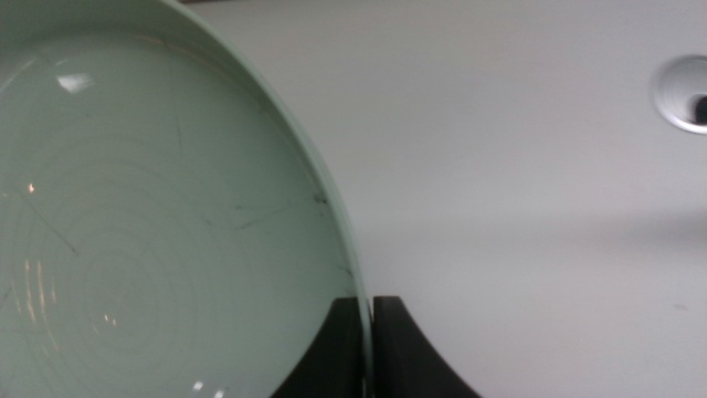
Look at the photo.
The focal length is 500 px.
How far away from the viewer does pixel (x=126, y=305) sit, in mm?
about 153 mm
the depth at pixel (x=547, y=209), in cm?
about 32.6 cm
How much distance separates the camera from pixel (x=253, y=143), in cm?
about 14.6 cm
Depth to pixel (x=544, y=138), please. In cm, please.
about 33.6 cm
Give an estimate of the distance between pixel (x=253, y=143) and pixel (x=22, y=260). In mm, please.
about 85 mm
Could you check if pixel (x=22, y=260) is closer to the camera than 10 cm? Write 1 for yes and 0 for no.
0
